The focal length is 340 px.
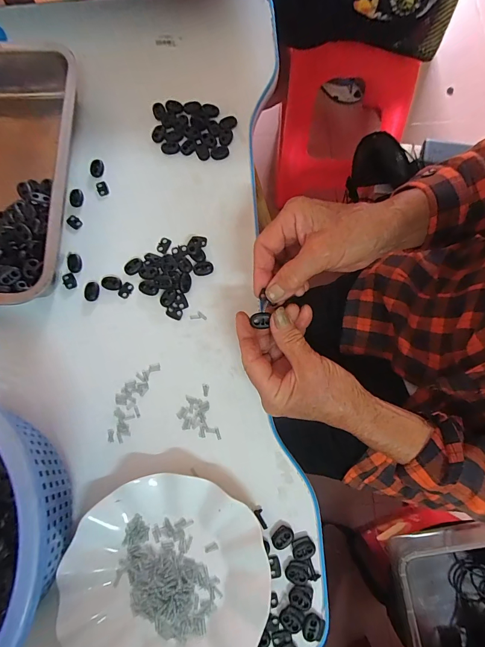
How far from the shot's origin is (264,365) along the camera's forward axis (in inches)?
11.39

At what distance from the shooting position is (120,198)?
43.0cm

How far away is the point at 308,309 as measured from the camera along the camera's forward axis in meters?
0.30

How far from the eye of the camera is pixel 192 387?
35.3 centimetres

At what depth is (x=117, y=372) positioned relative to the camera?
14.57 inches

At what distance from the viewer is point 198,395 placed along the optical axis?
349 millimetres

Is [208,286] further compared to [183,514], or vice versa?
[208,286]

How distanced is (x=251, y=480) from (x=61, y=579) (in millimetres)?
187

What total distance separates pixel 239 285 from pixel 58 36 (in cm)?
47.0

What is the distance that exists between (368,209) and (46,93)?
0.43m

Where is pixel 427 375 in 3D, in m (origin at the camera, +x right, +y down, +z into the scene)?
(0.208, 0.060, 0.356)

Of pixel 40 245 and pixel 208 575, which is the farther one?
pixel 40 245

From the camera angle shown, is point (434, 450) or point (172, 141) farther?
point (172, 141)

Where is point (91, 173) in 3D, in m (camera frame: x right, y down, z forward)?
(-0.174, -0.173, 0.438)

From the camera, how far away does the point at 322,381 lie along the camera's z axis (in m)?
0.27

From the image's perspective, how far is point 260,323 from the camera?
0.30 meters

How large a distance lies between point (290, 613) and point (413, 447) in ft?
0.61

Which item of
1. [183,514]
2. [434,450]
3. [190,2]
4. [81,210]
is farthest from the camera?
[190,2]

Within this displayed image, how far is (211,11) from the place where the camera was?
0.51 m

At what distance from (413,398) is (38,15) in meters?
0.71

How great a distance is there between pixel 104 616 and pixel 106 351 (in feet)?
0.81

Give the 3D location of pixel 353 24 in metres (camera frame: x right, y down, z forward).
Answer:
(0.201, -0.521, 0.630)

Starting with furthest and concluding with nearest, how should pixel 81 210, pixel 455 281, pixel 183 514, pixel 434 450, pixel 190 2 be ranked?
pixel 190 2, pixel 81 210, pixel 455 281, pixel 183 514, pixel 434 450
